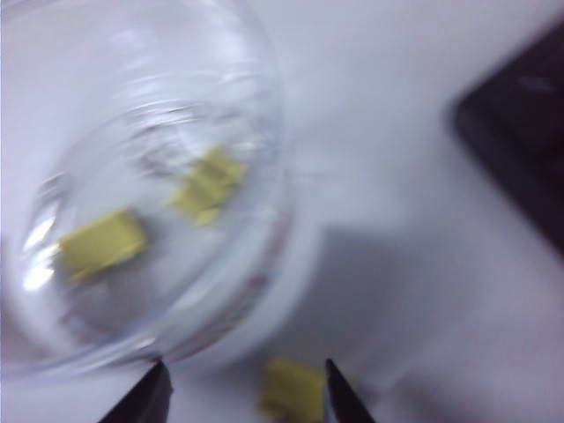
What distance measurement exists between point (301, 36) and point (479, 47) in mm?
71

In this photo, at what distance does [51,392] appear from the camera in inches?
5.20

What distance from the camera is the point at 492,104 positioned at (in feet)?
0.426

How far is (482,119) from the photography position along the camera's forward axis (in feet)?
0.428

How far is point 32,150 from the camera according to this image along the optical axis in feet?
0.530

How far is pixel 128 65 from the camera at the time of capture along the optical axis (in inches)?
6.71

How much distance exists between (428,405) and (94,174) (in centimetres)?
14.2

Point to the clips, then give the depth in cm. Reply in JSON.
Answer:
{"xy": [204, 185], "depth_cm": 14.3}

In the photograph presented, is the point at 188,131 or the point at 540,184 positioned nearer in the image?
the point at 540,184

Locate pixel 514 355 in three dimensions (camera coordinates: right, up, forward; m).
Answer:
(0.070, -0.045, 0.124)

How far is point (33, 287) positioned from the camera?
0.471 feet

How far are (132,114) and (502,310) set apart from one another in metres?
0.153

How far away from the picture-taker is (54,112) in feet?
0.545

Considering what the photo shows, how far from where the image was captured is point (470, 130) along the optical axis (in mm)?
133

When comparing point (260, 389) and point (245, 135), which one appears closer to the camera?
point (260, 389)

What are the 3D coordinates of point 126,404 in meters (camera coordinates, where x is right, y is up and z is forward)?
(-0.032, -0.039, 0.081)
